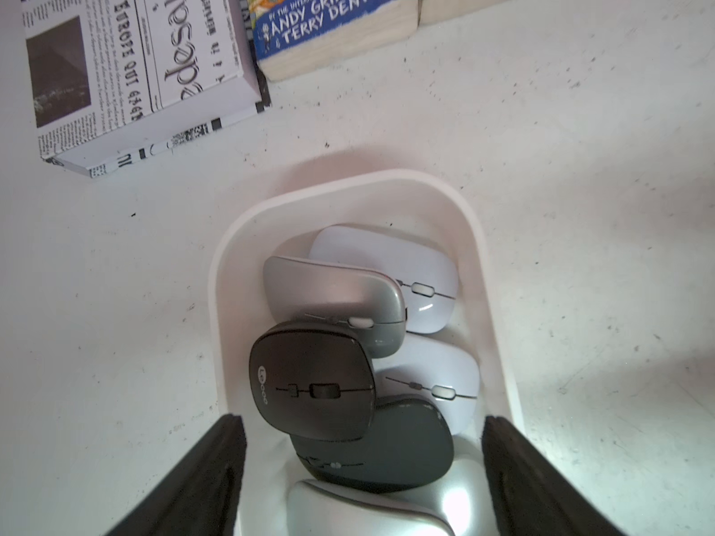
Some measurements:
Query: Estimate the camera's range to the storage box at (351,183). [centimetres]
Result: Around 17.5 cm
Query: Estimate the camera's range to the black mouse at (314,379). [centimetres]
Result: Around 16.3 cm
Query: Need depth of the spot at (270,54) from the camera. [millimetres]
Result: Around 235 mm
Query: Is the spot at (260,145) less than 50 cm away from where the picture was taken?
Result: Yes
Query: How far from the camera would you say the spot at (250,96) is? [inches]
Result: Around 9.8 in
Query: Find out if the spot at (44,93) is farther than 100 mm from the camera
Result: Yes
